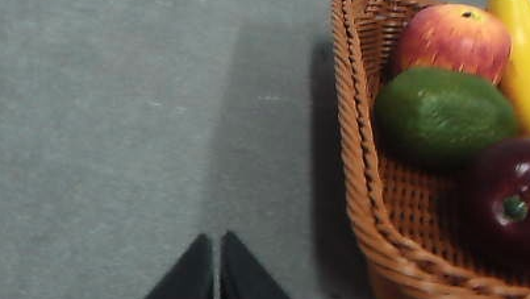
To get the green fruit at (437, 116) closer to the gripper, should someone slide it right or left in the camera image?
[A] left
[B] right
A
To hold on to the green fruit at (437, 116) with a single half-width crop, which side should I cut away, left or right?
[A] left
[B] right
A
